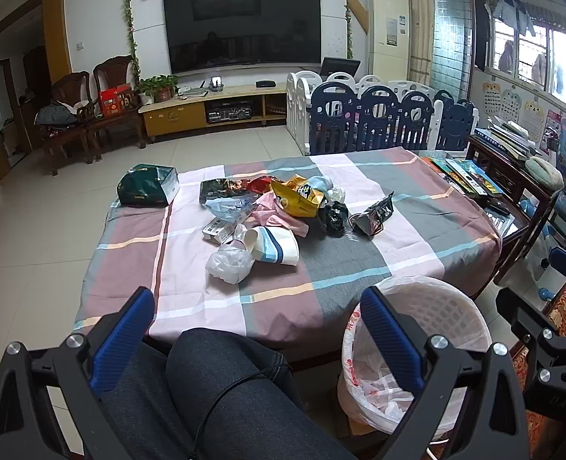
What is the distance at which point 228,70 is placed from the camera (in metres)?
2.30

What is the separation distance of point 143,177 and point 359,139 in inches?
65.84

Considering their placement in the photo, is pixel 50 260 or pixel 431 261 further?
pixel 50 260

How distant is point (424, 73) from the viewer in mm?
2238

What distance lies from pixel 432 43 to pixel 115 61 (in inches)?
142.89

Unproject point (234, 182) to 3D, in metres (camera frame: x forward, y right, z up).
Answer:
(0.605, -0.119, 0.116)

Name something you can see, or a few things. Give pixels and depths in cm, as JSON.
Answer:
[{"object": "checked tablecloth", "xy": [275, 303], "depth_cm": 39.5}, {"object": "white-and-blue paper cup", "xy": [273, 244], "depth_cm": 44.2}, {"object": "yellow snack bag", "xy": [297, 201], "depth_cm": 46.0}, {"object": "green box", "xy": [146, 190], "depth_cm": 57.2}, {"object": "dark foil wrapper", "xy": [376, 215], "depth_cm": 53.1}, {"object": "black bag", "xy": [334, 217], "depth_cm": 51.1}]

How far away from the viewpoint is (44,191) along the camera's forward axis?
1.66 m

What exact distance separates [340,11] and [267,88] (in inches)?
55.12

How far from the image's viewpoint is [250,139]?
2213mm

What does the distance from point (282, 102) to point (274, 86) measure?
0.675 feet

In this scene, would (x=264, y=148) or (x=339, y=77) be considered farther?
(x=339, y=77)

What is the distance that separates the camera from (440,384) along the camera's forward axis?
5.3 centimetres

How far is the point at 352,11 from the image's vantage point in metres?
2.10

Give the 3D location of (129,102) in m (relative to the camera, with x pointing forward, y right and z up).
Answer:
(1.938, -1.509, 1.268)

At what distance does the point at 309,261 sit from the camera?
1.537 feet

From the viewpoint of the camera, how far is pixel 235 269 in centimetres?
39.9

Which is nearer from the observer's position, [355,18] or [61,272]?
[61,272]
